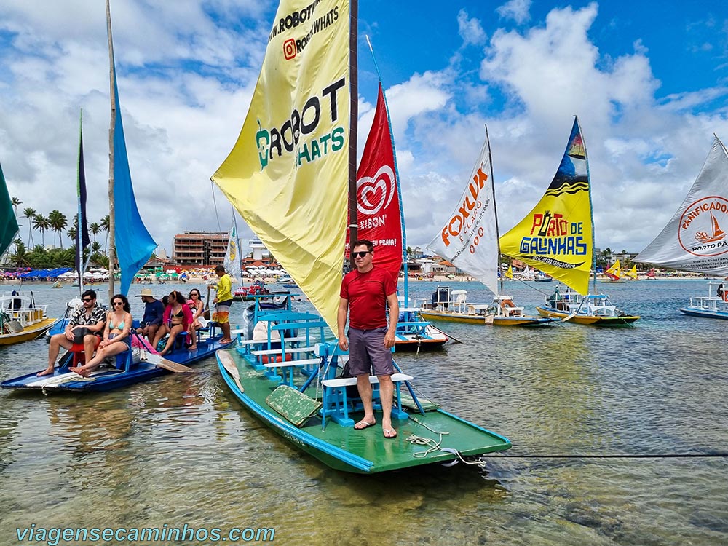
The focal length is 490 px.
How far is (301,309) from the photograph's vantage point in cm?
4312

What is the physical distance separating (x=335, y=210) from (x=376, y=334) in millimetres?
1478

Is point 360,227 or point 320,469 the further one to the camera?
point 360,227

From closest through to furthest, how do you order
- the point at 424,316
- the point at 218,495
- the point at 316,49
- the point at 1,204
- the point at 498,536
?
the point at 498,536 < the point at 218,495 < the point at 316,49 < the point at 1,204 < the point at 424,316

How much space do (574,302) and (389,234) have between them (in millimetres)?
23067

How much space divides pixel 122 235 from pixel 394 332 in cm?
852

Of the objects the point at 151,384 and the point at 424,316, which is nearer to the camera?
the point at 151,384

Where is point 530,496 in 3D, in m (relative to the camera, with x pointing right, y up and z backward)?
(1.80, -2.41, -5.25)

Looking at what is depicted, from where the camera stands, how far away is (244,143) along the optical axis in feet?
27.8

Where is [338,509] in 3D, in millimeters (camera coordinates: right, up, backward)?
(-251, -2365, -4863)

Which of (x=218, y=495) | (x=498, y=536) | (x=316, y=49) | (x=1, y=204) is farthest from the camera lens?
(x=1, y=204)

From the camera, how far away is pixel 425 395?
10383 millimetres

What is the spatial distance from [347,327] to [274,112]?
3558 millimetres

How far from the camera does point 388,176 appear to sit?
12203 mm

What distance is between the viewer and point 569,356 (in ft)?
51.3

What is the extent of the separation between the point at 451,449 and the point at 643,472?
295cm

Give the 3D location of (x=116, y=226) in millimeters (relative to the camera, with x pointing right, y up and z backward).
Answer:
(-5664, 1056, -11102)

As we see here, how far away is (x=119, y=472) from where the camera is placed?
19.1 feet

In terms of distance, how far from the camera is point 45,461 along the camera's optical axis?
617 centimetres

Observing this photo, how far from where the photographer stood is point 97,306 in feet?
34.0

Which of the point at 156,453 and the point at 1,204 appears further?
the point at 1,204

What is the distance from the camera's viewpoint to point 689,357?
1569 cm

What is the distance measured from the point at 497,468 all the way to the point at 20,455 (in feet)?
20.3
